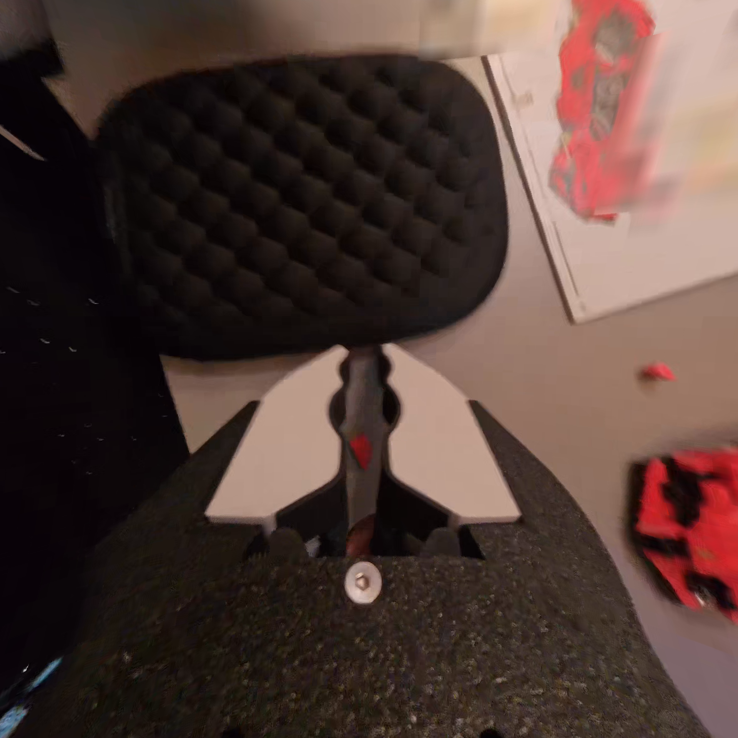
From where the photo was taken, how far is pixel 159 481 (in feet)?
0.545

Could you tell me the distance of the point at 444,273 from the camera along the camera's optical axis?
0.427 feet

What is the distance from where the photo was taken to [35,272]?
0.474 feet

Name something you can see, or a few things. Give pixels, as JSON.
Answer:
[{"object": "booklet", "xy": [599, 180]}]

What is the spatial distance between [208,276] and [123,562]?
10.7cm

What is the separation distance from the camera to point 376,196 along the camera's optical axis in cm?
13.0

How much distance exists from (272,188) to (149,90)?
67 millimetres

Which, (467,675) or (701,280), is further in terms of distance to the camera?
(701,280)

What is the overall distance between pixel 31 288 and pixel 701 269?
0.314m

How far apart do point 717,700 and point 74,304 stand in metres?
0.351

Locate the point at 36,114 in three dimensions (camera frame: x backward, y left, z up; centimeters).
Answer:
(-15.3, 16.4, 12.6)

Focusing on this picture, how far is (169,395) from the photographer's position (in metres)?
0.157

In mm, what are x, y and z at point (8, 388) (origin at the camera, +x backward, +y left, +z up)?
(-142, 166, -9)

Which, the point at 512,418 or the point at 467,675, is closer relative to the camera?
the point at 467,675

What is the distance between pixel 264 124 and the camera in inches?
5.15

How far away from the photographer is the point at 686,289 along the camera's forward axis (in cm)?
14.7

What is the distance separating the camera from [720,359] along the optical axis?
0.479ft
